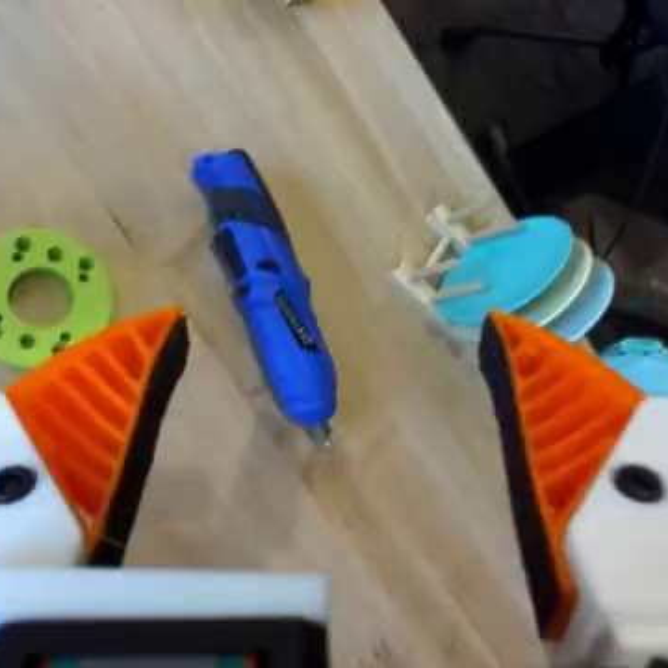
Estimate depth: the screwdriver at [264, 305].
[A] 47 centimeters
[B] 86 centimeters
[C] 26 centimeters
A
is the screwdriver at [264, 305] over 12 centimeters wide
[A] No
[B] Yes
A
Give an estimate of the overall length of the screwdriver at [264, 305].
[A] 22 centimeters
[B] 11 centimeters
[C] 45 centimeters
A
